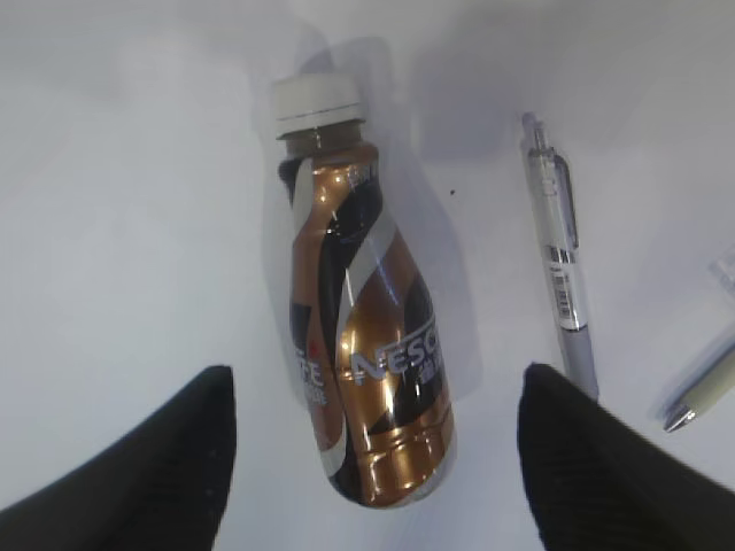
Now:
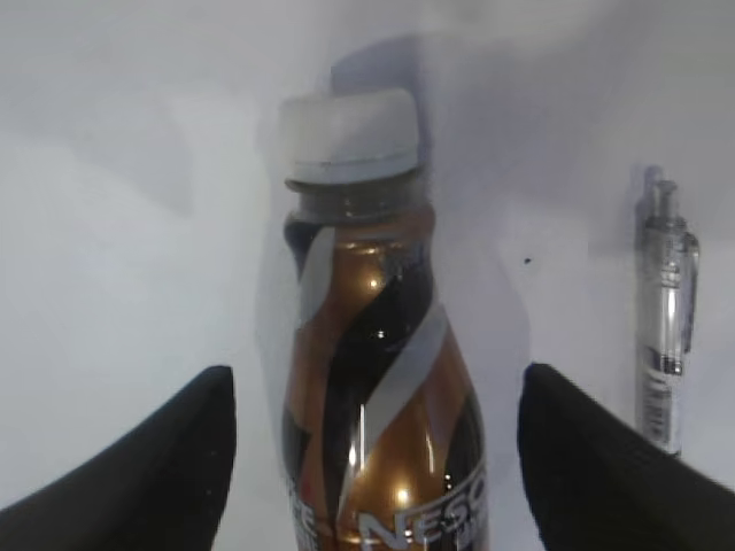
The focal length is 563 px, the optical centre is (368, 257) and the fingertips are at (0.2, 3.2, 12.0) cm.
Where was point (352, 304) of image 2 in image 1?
[328, 208]
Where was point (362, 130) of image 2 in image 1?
[322, 92]
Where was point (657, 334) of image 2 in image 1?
[550, 233]
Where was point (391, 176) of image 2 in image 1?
[344, 121]
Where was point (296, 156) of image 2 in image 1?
[280, 115]
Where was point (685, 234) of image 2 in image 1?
[554, 156]
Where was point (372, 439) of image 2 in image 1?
[352, 300]
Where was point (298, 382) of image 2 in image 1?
[298, 275]
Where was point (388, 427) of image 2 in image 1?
[361, 291]
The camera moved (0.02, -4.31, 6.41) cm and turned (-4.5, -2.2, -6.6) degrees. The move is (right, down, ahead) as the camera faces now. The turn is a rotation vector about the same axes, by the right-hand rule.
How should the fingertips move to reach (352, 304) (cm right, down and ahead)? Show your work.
Match in image 1: (328, 208)
Lens distortion: small
Corrected for the turn = (328, 208) rotated by (4.5, 2.2, 6.6) degrees = (358, 160)
Parallax in y = 160 − 304 = -144 px
Pixels from centre = 160 − 257 = -97 px
Depth = (focal length × move down − pixels from centre × move ahead) / parallax = (563 × (-4.31) − (-97) × 6.41) / (-144) = (-2426.53 − (-621.77)) / (-144) = -1804.76 / (-144) = 12.5 cm
Right of the camera = (x − centre x) × depth / focal length = (352 − 368) × 12.5 / 563 = -0.4 cm
Down from the camera = (y − centre y) × depth / focal length = (304 − 257) × 12.5 / 563 = 1.0 cm
From the fingertips = (right, down, depth) − fingertips = (-0.4, 1.0, 12.5) − (0.2, 3.2, 12.0) = (-0.6, -2.2, 0.5) cm
Between the fingers? maybe
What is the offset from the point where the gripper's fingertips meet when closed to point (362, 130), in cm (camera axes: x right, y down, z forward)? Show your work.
Match in image 1: (322, 92)
Lens distortion: small
Corrected for the turn = (322, 92) rotated by (4.5, 2.2, 6.6) degrees = (365, 40)
Parallax in y = 40 − 130 = -90 px
Pixels from centre = 40 − 257 = -217 px
Depth = (focal length × move down − pixels from centre × move ahead) / parallax = (563 × (-4.31) − (-217) × 6.41) / (-90) = (-2426.53 − (-1390.97)) / (-90) = -1035.56 / (-90) = 11.5 cm
Right of the camera = (x − centre x) × depth / focal length = (362 − 368) × 11.5 / 563 = -0.1 cm
Down from the camera = (y − centre y) × depth / focal length = (130 − 257) × 11.5 / 563 = -2.6 cm
From the fingertips = (right, down, depth) − fingertips = (-0.1, -2.6, 11.5) − (0.2, 3.2, 12.0) = (-0.3, -5.8, -0.5) cm
Between the fingers? no
